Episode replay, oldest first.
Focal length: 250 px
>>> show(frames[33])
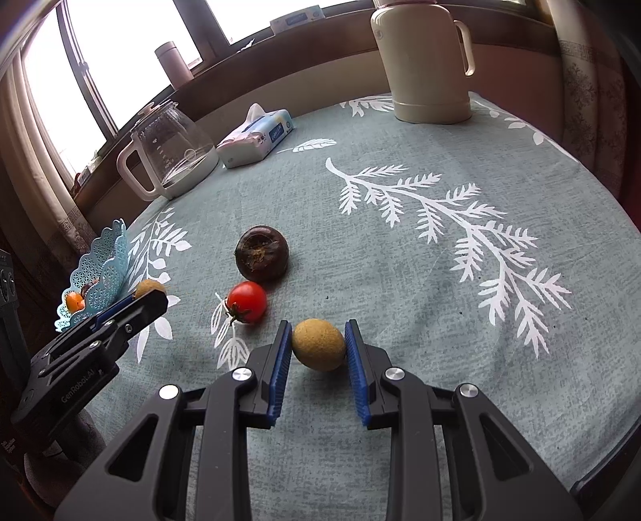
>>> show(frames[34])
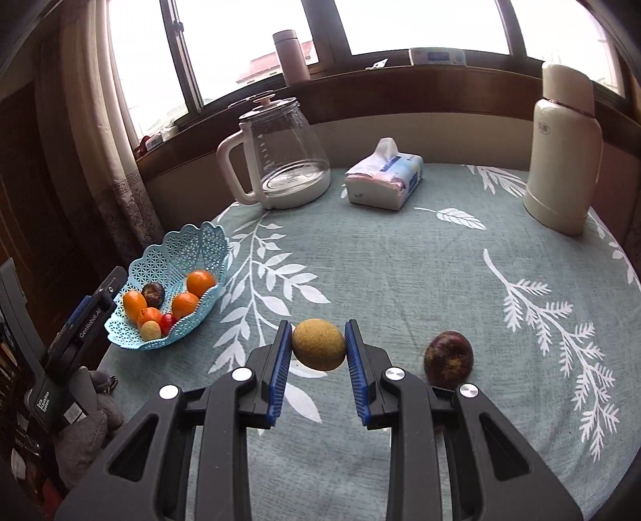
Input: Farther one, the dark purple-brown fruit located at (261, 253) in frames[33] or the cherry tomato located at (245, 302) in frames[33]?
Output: The dark purple-brown fruit.
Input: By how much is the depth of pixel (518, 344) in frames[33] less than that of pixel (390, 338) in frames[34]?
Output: 11.5 centimetres.
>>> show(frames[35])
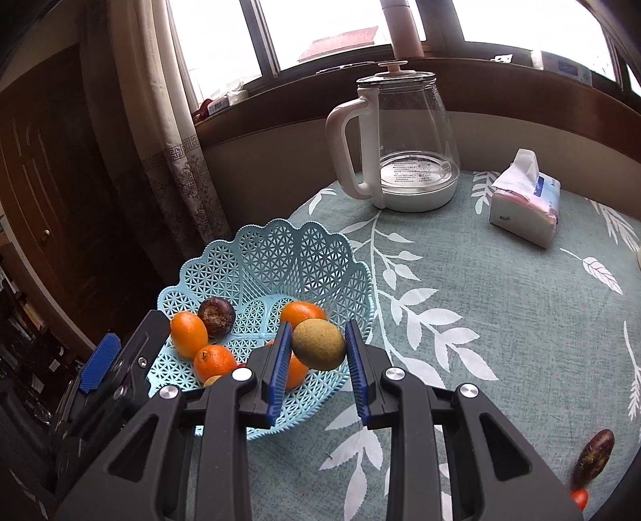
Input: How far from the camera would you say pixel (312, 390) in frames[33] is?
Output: 11.8 centimetres.
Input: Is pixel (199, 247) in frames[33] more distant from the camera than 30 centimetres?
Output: No.
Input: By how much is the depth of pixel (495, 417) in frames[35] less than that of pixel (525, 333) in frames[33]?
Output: 4.2 centimetres.
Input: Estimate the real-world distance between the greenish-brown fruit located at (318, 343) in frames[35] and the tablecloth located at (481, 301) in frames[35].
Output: 16.8 centimetres.
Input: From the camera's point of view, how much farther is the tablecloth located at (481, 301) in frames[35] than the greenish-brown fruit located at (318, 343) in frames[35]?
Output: 7.8 centimetres.
